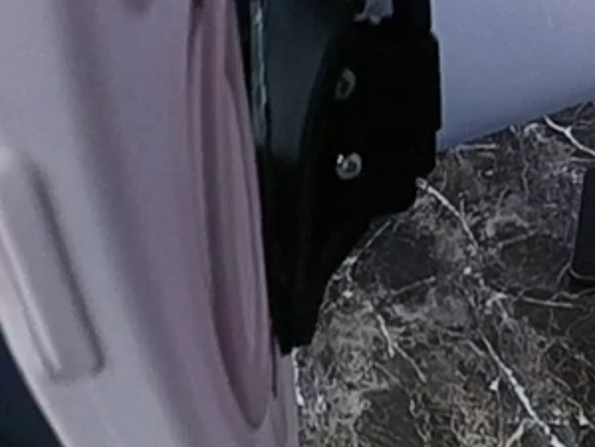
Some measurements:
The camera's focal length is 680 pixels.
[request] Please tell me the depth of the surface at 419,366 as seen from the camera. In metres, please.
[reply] About 0.507 metres.
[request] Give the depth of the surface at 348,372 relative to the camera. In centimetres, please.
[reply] About 52.2 centimetres.
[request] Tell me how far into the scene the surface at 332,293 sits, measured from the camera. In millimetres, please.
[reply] About 596 millimetres.
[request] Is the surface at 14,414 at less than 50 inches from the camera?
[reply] Yes.
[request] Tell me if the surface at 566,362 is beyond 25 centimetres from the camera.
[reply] Yes.
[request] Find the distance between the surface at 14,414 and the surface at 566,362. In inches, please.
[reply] About 18.6 inches.
